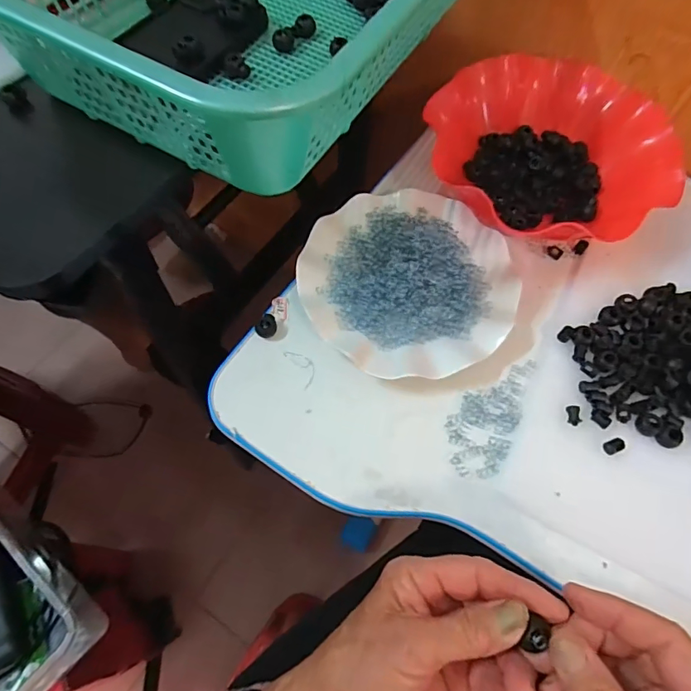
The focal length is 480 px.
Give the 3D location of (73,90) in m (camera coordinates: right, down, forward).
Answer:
(-0.186, -0.174, 0.327)

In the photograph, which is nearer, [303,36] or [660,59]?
[303,36]

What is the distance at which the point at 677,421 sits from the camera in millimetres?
361

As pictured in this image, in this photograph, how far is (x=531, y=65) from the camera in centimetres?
49.0

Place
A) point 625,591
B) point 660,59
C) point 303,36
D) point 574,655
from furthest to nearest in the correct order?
point 660,59 > point 303,36 > point 625,591 > point 574,655

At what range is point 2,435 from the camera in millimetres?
971

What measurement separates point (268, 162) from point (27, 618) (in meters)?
0.599

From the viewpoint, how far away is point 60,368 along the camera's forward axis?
1.196 m

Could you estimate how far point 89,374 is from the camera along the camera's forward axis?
1.043 m

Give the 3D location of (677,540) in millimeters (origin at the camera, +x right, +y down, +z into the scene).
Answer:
(234, 137, 336)

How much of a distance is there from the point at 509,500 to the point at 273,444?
0.587 ft

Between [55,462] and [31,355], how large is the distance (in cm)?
32.2

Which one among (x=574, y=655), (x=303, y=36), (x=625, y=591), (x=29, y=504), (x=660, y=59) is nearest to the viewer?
(x=574, y=655)

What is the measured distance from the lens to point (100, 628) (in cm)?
55.6

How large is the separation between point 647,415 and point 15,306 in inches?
45.14

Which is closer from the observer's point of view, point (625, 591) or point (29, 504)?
point (625, 591)

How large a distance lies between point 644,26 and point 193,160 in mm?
426

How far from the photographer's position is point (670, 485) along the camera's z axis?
1.140 feet

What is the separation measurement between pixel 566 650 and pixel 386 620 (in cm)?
8.7

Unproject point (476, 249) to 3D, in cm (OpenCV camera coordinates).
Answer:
(11.8, -8.6, 43.0)

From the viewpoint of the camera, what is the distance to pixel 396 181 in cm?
48.2

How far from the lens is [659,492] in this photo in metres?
0.346
